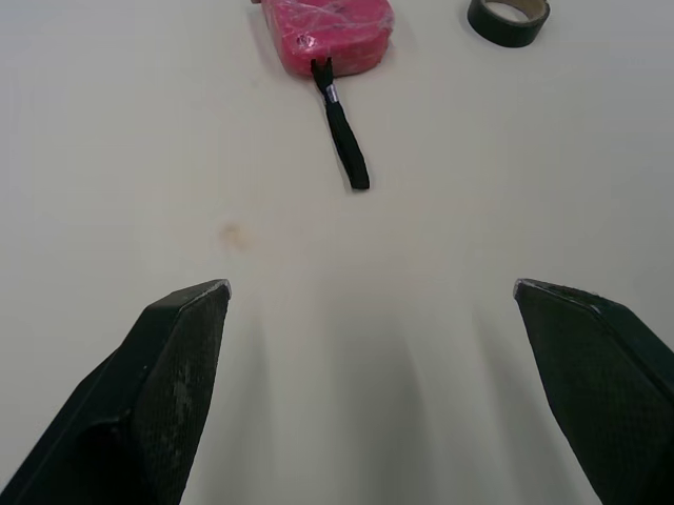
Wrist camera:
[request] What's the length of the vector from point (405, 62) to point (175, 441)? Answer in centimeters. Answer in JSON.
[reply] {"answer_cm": 20.1}
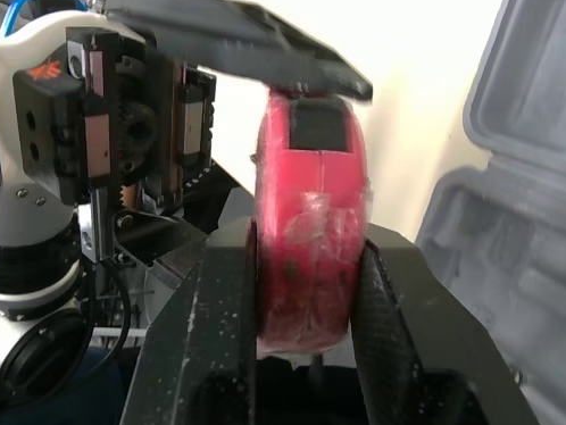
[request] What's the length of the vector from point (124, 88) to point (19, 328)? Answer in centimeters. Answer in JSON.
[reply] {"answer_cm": 18.0}
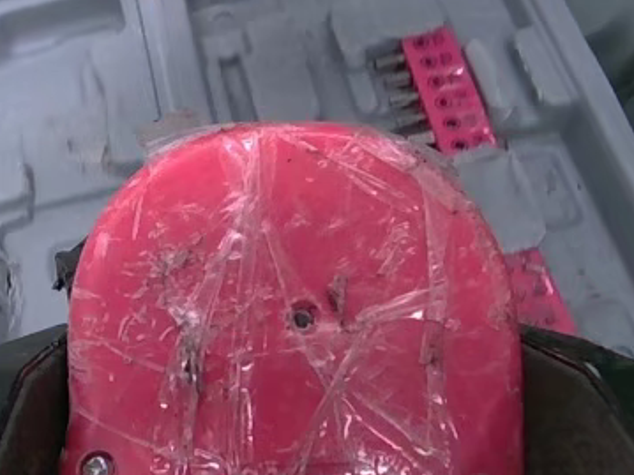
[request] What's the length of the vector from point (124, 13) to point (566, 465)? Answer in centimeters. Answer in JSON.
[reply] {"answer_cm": 20.7}
